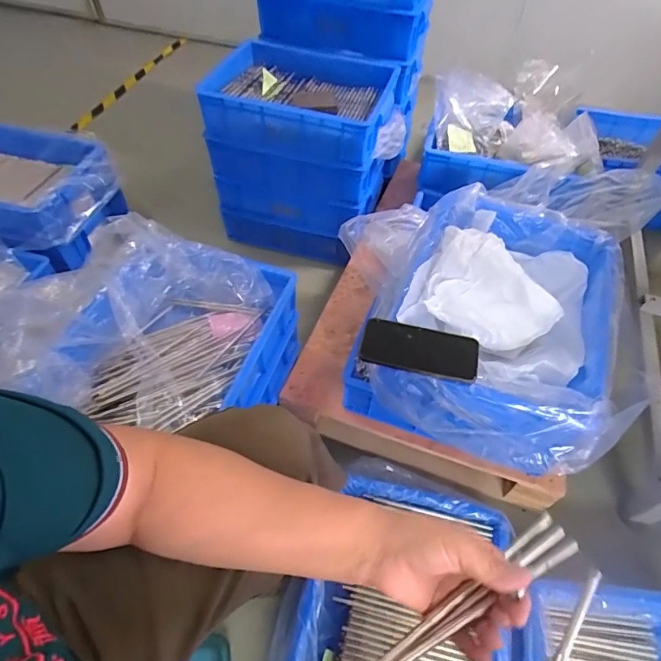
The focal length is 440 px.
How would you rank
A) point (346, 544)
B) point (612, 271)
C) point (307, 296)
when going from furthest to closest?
1. point (307, 296)
2. point (612, 271)
3. point (346, 544)

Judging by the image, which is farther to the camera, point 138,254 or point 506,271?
point 138,254

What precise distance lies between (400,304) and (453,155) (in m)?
0.558

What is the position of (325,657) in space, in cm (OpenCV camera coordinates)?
(-0.7, 50.0, 65.6)

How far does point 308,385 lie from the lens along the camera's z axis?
2.889 ft

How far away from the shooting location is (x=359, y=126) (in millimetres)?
911

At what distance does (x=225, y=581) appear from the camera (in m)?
0.407

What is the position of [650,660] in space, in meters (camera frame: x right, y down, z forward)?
(0.519, 0.534, 0.676)

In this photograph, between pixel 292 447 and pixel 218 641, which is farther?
pixel 218 641

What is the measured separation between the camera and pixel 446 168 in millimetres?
1060

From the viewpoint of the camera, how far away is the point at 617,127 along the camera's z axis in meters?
1.379

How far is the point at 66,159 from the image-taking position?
1.300m

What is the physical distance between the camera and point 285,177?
1.083 m

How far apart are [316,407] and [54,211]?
85.1 centimetres

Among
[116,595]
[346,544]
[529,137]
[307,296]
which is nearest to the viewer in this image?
[346,544]

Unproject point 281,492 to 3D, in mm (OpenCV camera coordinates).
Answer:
(-39, 131, 355)

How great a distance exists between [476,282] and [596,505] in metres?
0.605

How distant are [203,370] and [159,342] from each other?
111 mm

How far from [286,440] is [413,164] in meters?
1.175

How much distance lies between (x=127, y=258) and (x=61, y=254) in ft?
1.708

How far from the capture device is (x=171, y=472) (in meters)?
0.344

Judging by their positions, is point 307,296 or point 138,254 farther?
point 307,296

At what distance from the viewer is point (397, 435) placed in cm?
83.8
